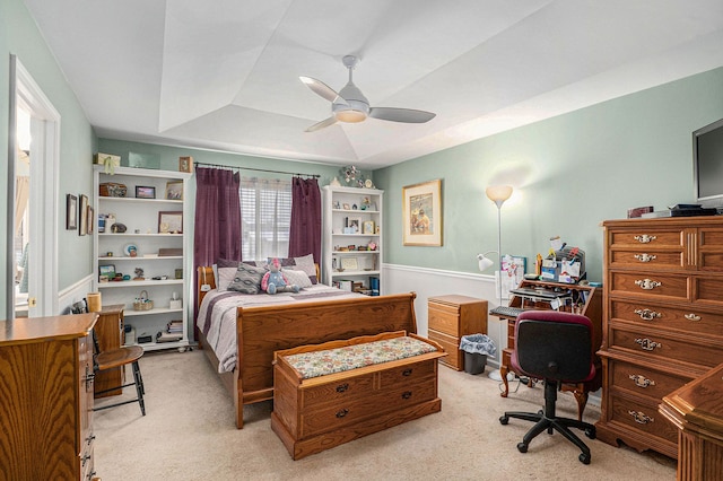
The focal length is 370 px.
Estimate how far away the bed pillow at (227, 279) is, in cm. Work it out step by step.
Edges: (225, 267), (225, 290)
Real size ≈ 28.7 cm
Size in pixels = 290 - 267 = 23 px
Distance = focal length * real size / size in pixels = 370 * 28.7 / 23 = 461.7 cm
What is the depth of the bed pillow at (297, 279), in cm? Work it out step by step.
Edges: (282, 272), (311, 282)
Real size ≈ 40.8 cm
Size in pixels = sqrt((311 - 282)^2 + (282 - 272)^2) = 31 px
Distance = focal length * real size / size in pixels = 370 * 40.8 / 31 = 487.0 cm
